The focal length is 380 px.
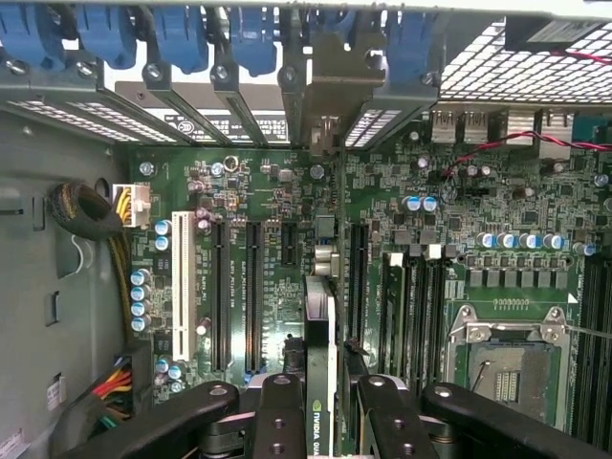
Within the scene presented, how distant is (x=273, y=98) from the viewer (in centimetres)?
12.7

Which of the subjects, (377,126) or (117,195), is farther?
(117,195)

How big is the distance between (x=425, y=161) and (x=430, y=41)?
0.382 ft

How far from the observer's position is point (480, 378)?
0.756 feet

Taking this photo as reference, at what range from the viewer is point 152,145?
0.718 ft

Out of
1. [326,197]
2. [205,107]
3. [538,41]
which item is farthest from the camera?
[326,197]

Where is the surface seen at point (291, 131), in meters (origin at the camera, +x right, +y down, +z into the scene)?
(-0.007, -0.049, 0.179)

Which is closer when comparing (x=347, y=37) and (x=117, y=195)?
(x=347, y=37)

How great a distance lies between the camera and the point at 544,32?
0.084 metres

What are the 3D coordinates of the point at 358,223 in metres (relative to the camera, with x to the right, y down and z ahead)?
(0.031, -0.006, 0.224)

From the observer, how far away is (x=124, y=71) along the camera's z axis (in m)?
0.111

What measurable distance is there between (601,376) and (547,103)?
0.173 meters

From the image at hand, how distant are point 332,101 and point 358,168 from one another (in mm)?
98

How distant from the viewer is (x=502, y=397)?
9.12 inches

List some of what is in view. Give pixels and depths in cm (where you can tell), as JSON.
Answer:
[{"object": "green motherboard", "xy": [458, 191], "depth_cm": 22.2}, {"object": "gpu", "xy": [321, 334]}]

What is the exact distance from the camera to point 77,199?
0.536 ft

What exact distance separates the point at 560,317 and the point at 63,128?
0.946ft

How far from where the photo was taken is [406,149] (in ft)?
0.724
